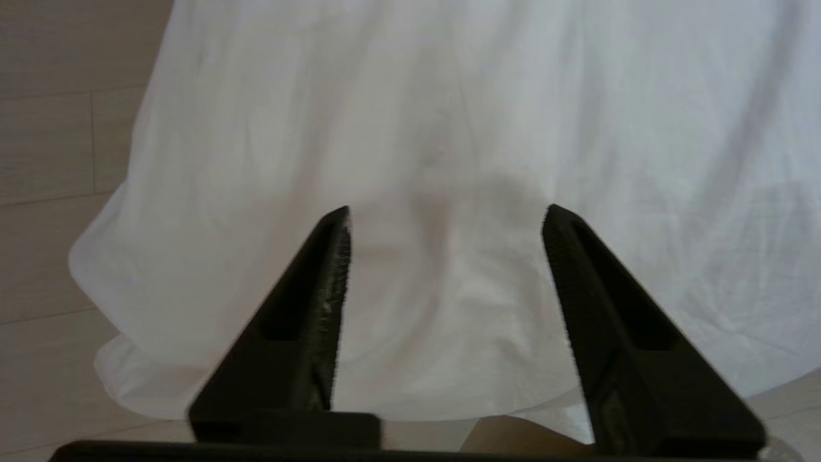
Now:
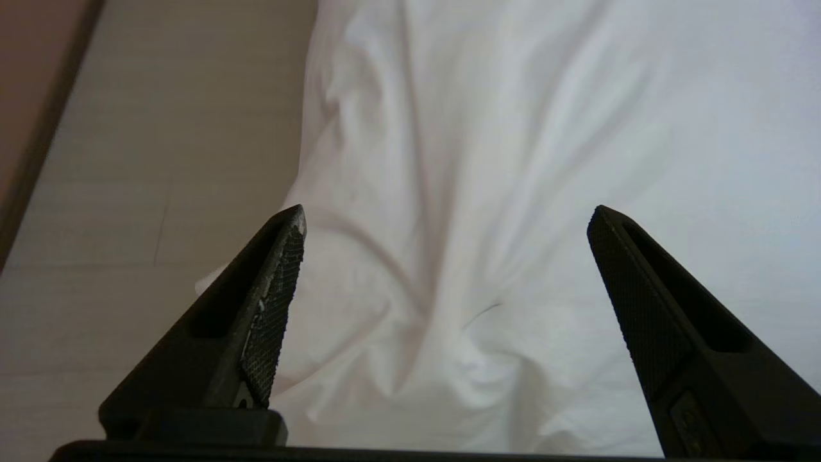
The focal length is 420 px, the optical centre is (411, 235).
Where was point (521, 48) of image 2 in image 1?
out of view
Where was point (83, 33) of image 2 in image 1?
out of view
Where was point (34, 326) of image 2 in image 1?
out of view
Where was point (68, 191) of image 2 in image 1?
out of view
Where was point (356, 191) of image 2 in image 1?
[236, 90]
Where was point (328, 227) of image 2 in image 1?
[204, 154]
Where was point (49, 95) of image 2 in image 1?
out of view
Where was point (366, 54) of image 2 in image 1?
out of view
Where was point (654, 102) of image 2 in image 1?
out of view
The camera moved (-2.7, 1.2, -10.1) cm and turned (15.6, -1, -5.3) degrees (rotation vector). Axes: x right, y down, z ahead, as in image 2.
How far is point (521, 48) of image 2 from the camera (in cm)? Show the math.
Same point in image 1: out of view, so can't triangulate
Depth by eye ≈ 28.9 cm
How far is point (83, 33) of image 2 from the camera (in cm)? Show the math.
Same point in image 1: out of view, so can't triangulate
Depth by eye ≈ 104.2 cm
